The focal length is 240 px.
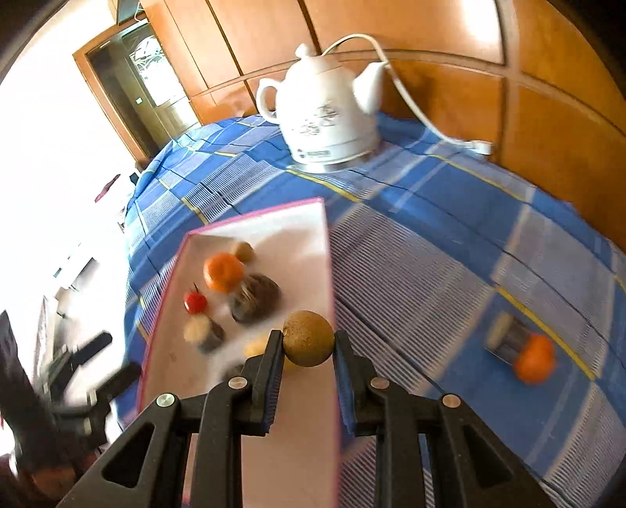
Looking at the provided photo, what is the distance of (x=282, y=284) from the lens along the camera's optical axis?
0.233 m

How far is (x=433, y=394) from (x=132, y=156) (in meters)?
2.908

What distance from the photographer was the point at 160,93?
2.591 m

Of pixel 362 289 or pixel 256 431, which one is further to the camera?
pixel 362 289

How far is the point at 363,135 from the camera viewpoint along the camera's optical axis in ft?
0.964

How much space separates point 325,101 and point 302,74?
0.192 ft

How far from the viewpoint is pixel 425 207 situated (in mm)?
241

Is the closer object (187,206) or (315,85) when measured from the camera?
(315,85)

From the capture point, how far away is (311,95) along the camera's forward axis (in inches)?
9.82

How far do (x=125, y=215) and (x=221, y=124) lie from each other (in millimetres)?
466

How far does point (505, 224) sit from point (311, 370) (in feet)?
0.850

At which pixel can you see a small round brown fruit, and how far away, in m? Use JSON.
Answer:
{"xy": [308, 338], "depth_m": 0.102}

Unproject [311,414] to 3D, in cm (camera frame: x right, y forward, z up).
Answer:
(0.3, 15.6, -10.5)

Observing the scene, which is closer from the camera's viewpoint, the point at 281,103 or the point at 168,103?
the point at 281,103

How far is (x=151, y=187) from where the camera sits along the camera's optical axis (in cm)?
61.5

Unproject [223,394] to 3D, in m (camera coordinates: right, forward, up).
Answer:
(-0.028, 0.069, -0.040)

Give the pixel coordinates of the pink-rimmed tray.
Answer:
(324,251)

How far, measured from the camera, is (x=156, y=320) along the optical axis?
0.718 feet

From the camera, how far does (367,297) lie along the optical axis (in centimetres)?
20.3
